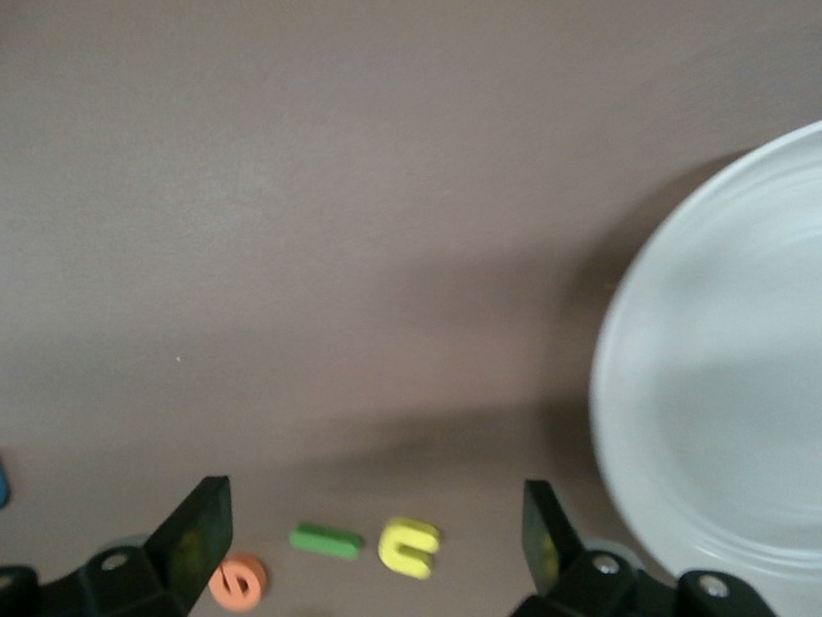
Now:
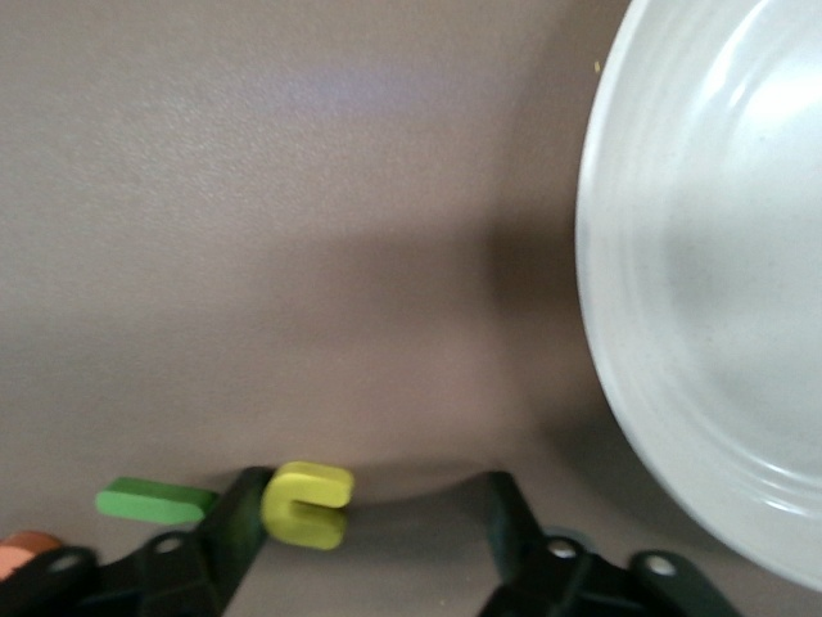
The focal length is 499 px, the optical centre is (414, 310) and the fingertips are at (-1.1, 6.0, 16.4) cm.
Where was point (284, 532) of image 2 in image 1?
[397, 564]
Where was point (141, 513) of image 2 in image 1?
[318, 548]
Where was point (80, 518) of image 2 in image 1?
[277, 548]
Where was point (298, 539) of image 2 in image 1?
[405, 569]
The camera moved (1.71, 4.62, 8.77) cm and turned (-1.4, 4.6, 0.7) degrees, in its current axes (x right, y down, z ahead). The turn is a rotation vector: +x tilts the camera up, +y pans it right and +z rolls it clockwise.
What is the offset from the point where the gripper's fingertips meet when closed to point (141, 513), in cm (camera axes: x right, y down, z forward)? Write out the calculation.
In image 1: (318, 548)
Lens distortion: small
Corrected for the turn = (318, 548) rotated by (1.4, -4.6, -0.7) degrees = (280, 539)
Parallax in x = 280 - 141 = 139 px
Pixels from centre = 280 - 414 = -134 px
Depth = (focal length · move right - pixels from centre · move ahead) / parallax = (499 · 1.71 - (-134) · 8.77) / 139 = (853.29 - (-1175.18)) / 139 = 2028.47 / 139 = 14.6 cm
Right of the camera = (x - centre x) · depth / focal length = (141 - 414) · 14.6 / 499 = -8.0 cm
Down from the camera = (y - centre y) · depth / focal length = (513 - 310) · 14.6 / 499 = 5.9 cm
From the fingertips = (right, down, depth) - fingertips = (-8.0, 5.9, 14.6) - (-1.1, 6.0, 16.4) = (-6.9, -0.1, -1.8) cm
Would the fingertips close on that exact spot? no
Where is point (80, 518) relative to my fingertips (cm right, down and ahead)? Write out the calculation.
In image 1: (277, 548)
Lens distortion: small
Corrected for the turn = (277, 548) rotated by (1.4, -4.6, -0.7) degrees = (238, 541)
Parallax in x = 238 - 80 = 158 px
Pixels from centre = 238 - 414 = -176 px
Depth = (focal length · move right - pixels from centre · move ahead) / parallax = (499 · 1.71 - (-176) · 8.77) / 158 = (853.29 - (-1543.52)) / 158 = 2396.81 / 158 = 15.2 cm
Right of the camera = (x - centre x) · depth / focal length = (80 - 414) · 15.2 / 499 = -10.2 cm
Down from the camera = (y - centre y) · depth / focal length = (518 - 310) · 15.2 / 499 = 6.3 cm
From the fingertips = (right, down, depth) - fingertips = (-10.2, 6.3, 15.2) - (-1.1, 6.0, 16.4) = (-9.1, 0.3, -1.2) cm
Would the fingertips close on that exact spot? no
